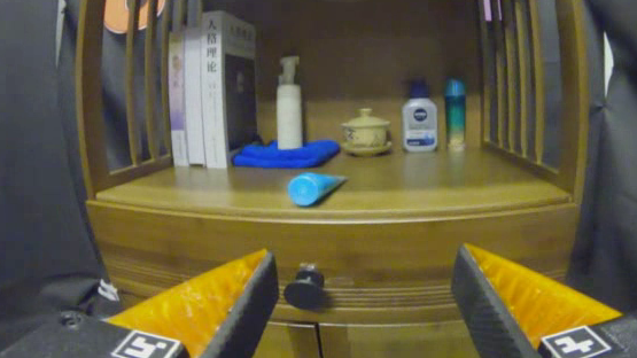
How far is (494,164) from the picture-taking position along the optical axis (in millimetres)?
483

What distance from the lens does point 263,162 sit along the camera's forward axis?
21.96 inches

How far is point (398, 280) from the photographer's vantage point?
34.7cm

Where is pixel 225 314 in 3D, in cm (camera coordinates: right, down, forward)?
(-3.1, 5.1, 10.9)

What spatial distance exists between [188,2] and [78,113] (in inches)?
15.21

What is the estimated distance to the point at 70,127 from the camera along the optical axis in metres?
1.085

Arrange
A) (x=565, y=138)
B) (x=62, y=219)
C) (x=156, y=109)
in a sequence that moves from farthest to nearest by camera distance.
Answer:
(x=62, y=219), (x=156, y=109), (x=565, y=138)

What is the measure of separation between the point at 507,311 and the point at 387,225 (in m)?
0.239

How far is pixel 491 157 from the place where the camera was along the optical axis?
1.723 ft

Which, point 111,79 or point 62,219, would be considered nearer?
point 111,79

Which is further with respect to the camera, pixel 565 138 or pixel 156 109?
pixel 156 109

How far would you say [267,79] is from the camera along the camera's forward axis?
0.668 m

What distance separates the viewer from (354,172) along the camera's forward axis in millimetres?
509

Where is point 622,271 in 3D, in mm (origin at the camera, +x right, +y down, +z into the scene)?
(746, 330, 678)

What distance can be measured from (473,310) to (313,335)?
307 mm

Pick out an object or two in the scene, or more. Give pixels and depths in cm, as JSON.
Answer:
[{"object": "blue tube", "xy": [315, 186], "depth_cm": 35.5}, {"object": "countertop", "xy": [425, 178], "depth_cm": 45.0}, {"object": "closed wooden cabinet drawer", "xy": [333, 258], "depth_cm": 35.1}]

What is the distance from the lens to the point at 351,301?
361 mm

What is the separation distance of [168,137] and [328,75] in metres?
0.313
